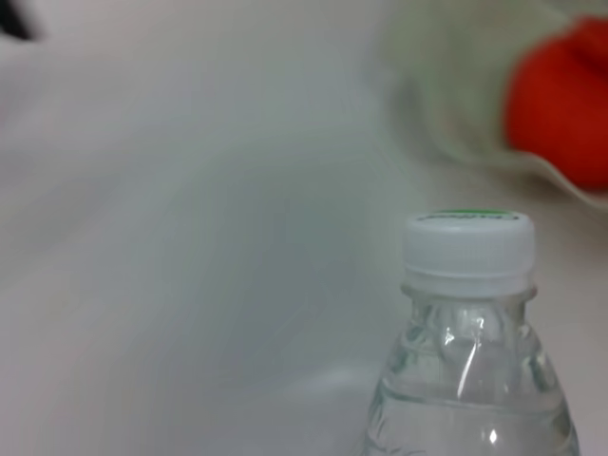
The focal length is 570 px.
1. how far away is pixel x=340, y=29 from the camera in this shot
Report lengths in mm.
421
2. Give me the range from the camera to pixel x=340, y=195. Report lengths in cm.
34.7
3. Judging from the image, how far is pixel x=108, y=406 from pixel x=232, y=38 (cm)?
27.4
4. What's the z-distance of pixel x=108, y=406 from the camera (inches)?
11.7
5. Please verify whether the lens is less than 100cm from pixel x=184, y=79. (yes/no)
Yes.
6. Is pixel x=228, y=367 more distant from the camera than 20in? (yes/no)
No.
